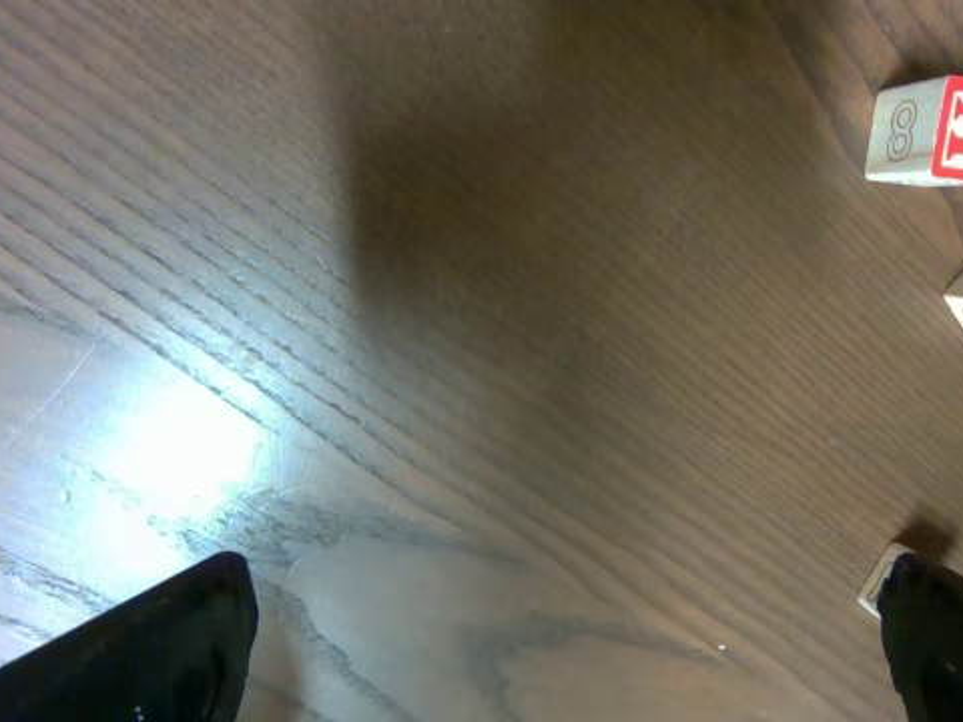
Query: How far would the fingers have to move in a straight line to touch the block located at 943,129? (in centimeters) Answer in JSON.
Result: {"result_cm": 19}
